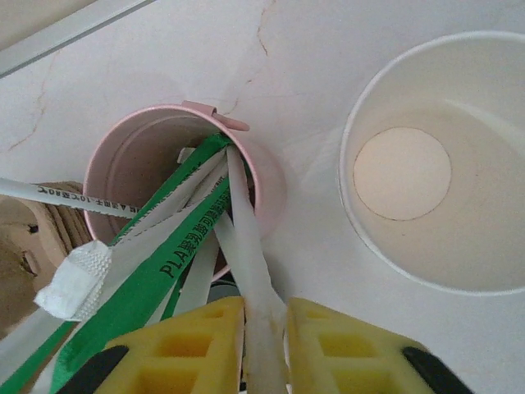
| planar fingertip move to the paper cup @ (432, 162) | right 10.7 cm, then up 0.0 cm |
| side shift to align with the pink cup @ (134, 159) | left 8.0 cm |
| tool tip to the paper cup @ (432, 162) along axis | 12.5 cm |
